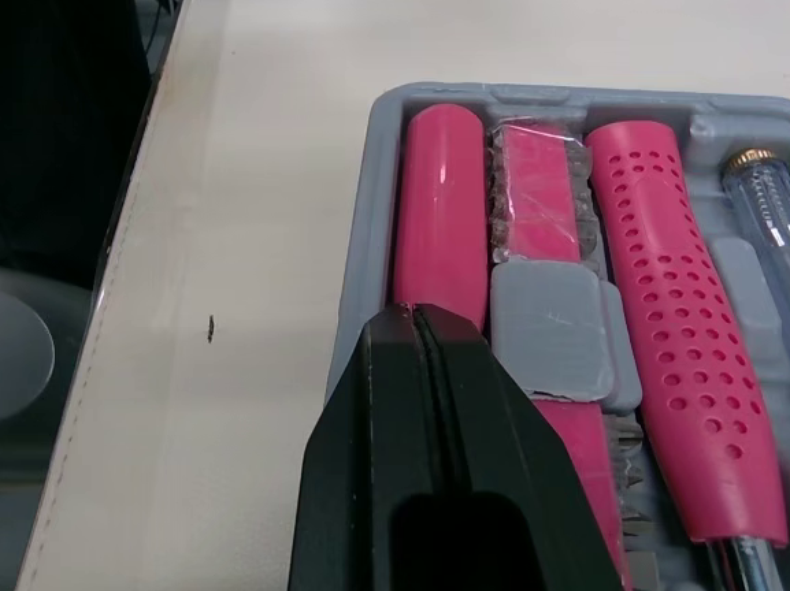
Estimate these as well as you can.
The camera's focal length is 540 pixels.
<question>What's the camera depth reading for the dimpled pink handle near (661, 337), in mm? Reply in plain English.</question>
<answer>It's roughly 107 mm from the lens.</answer>
<question>For my lab report, what is the width of the dimpled pink handle near (661, 337), in mm? Reply in plain English.</question>
<answer>It measures about 21 mm.</answer>
